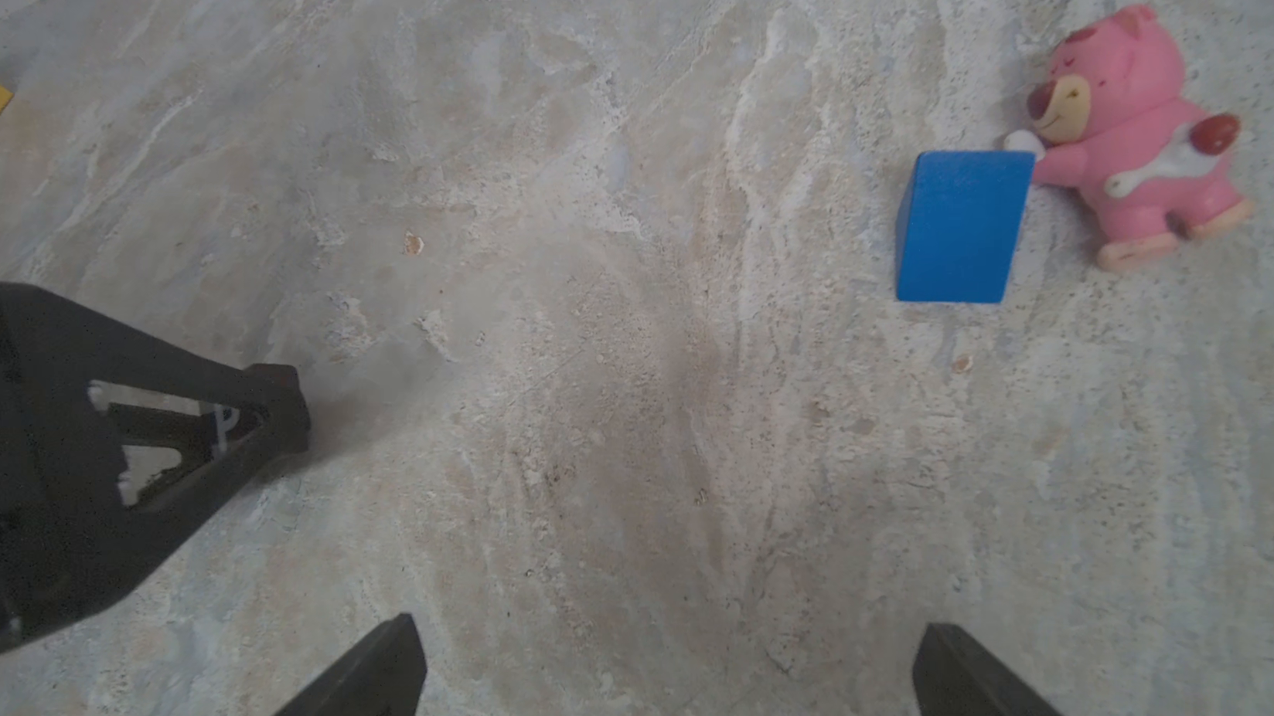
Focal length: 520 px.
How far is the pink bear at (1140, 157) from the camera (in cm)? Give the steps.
True size ≈ 6.5 cm
Edges: (1056, 50), (1204, 237)
Apparent size = sqrt((1204 - 1056)^2 + (237 - 50)^2) = 238 px
Depth = focal length * true size / apparent size = 520 * 6.5 / 238 = 14.2 cm
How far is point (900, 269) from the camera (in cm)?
16.2
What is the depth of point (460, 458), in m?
0.178
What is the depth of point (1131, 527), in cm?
13.4
